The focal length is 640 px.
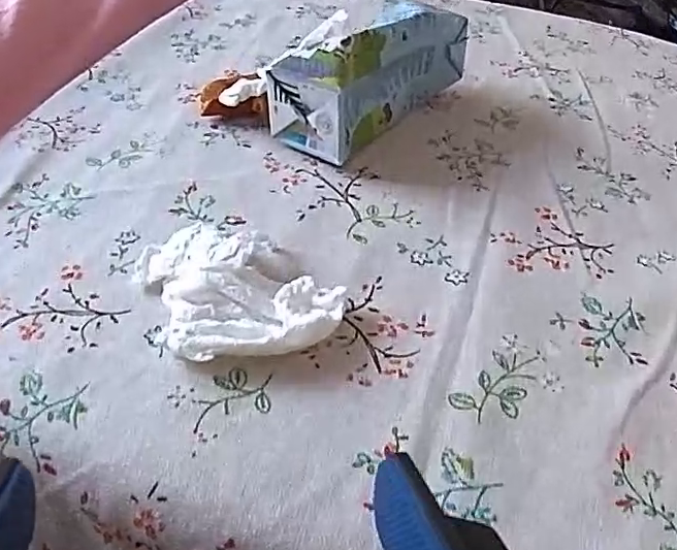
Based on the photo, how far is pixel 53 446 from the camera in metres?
0.177

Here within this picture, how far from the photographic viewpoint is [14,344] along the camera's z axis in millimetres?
205

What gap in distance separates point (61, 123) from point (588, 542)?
0.326 metres

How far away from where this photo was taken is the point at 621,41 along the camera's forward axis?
0.470m

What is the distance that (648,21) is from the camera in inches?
55.13

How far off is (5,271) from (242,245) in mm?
100

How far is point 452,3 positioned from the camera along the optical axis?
0.505m

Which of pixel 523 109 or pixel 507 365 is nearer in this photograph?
pixel 507 365

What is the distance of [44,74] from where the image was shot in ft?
1.204

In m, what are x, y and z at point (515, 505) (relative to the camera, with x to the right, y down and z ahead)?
(0.054, 0.066, 0.174)

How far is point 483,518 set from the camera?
0.169 meters

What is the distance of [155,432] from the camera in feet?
0.600

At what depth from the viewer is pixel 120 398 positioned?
19.2 centimetres

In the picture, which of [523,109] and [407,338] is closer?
[407,338]

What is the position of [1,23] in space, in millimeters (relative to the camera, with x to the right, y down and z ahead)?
(-220, -178, 365)

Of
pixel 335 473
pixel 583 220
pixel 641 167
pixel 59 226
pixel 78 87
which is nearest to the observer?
pixel 335 473

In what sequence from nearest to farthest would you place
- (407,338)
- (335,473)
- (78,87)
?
(335,473), (407,338), (78,87)

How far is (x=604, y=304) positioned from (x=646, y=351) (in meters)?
0.027

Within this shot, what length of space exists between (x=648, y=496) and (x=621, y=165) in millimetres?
205

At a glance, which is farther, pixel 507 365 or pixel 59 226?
pixel 59 226

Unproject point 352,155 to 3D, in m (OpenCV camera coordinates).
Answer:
(0.008, -0.059, 0.312)

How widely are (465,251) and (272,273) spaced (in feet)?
0.270

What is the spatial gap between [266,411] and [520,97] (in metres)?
0.277
